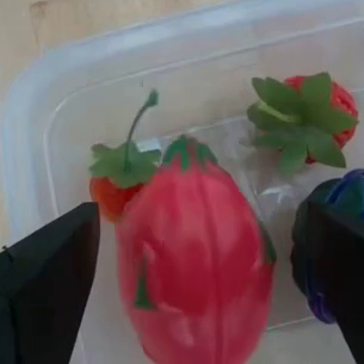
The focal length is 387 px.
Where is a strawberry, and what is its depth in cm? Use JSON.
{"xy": [306, 113], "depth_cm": 12.5}
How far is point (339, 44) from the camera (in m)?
0.17
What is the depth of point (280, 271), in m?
0.14
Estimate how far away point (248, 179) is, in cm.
15.5
